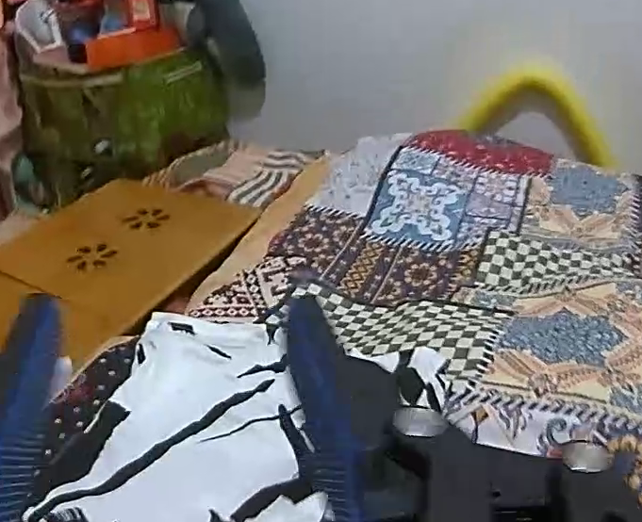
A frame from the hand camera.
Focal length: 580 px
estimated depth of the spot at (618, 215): 30.6 inches
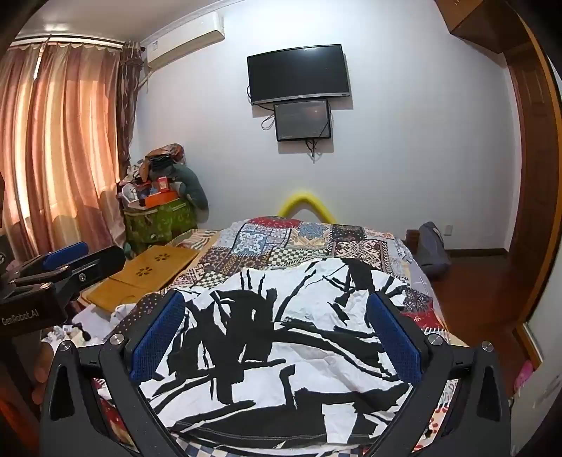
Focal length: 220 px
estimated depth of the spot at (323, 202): 65.4 inches
